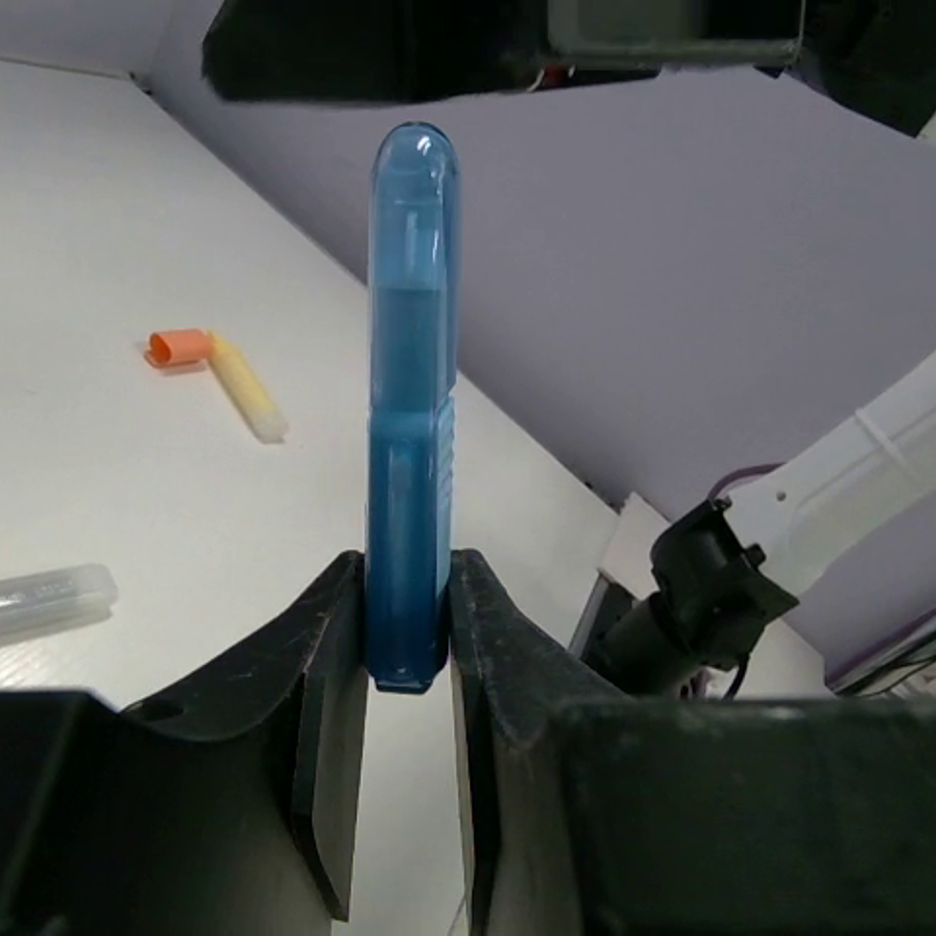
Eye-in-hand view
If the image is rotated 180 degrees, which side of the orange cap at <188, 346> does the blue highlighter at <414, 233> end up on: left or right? left
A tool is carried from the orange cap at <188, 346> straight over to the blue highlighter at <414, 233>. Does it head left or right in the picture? right
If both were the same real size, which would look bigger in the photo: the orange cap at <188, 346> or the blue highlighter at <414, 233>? the blue highlighter
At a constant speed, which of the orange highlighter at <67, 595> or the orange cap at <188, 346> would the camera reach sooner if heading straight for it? the orange highlighter
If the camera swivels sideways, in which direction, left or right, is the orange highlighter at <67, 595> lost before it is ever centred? right
